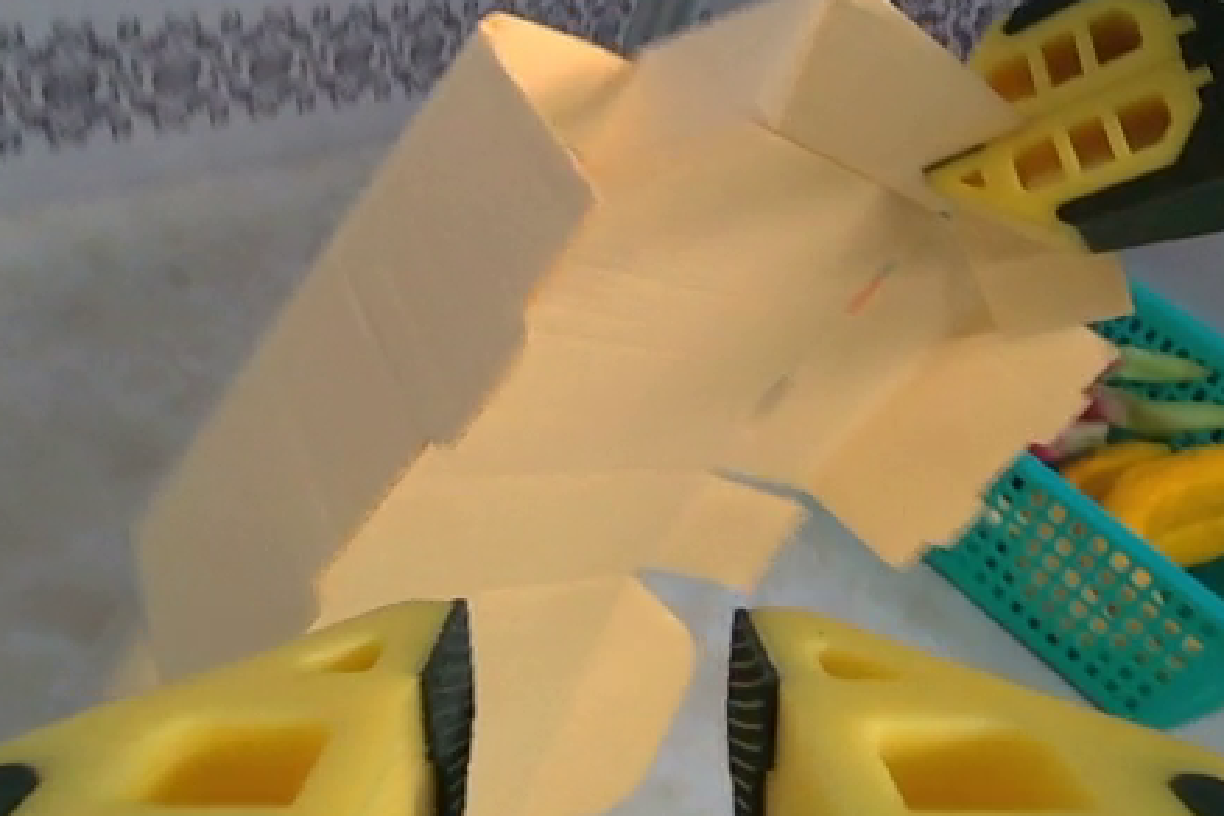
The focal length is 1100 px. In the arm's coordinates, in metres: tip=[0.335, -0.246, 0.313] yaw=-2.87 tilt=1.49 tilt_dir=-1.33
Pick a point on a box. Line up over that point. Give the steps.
Box: at (641, 306)
Where the gripper would land: below the image
Error right in the image ≈ 0.025 m
Error up in the image ≈ 0.135 m
Image right, in the arm's axes = (cos(yaw), sin(yaw)) = (cos(-2.87), sin(-2.87)) = (-0.963, -0.268)
Image up, in the arm's axes = (-sin(yaw), cos(yaw)) = (0.268, -0.963)
Move = error right × image right + error up × image up = 0.025 × (-0.963, -0.268) + 0.135 × (0.268, -0.963) = (0.012, -0.137) m
Target = tip + move = (0.335, -0.246) + (0.012, -0.137) = (0.347, -0.383) m
Distance to move = √(0.012² + (-0.137)²) = 0.138 m
Lined up to begin with (within 0.02 m)? 0.138 ≥ 0.02, so no
